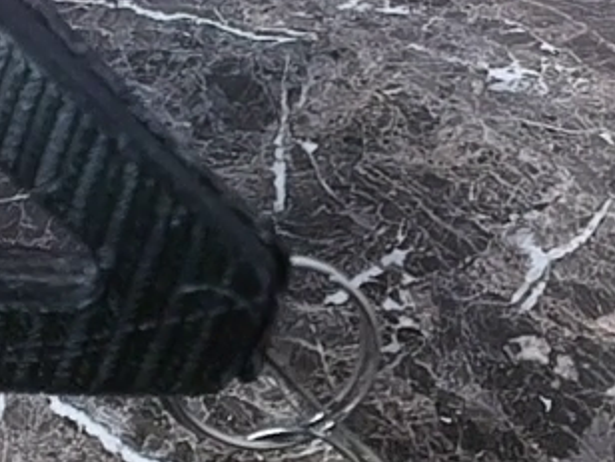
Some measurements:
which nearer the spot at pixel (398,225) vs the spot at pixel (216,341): spot at pixel (216,341)
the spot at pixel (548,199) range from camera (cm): 28.1
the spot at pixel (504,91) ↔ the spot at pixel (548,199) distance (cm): 7.5
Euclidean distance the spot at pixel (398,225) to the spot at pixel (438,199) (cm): 2.2
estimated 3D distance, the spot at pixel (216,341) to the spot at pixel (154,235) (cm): 1.1
